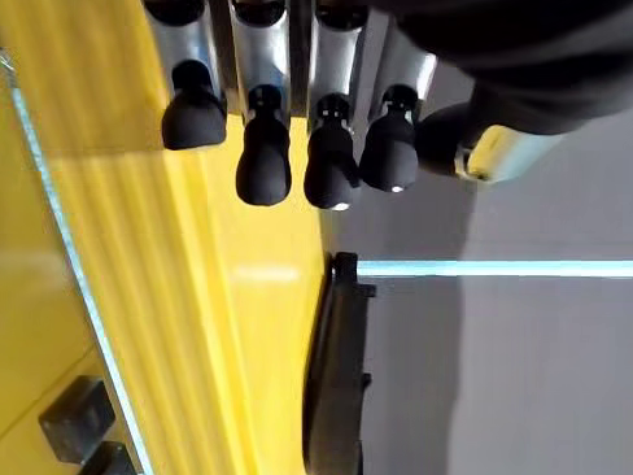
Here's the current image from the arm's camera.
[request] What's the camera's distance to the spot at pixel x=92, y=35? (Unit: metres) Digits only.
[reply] 0.109
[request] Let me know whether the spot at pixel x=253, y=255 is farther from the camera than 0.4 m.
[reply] No
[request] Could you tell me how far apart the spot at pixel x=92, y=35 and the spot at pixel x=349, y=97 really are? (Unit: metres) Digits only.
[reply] 0.073
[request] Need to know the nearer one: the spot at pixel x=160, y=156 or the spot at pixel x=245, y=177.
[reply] spot at pixel x=245, y=177
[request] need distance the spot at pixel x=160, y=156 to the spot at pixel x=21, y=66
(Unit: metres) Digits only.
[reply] 0.049
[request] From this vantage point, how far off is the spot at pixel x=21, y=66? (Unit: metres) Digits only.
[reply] 0.118
